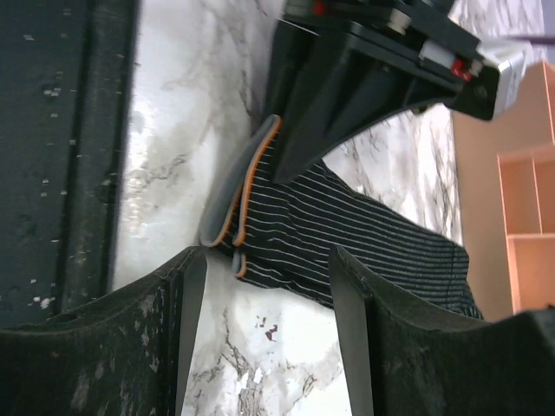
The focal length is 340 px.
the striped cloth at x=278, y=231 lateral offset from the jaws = Right 5 millimeters
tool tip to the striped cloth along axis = 38 millimeters
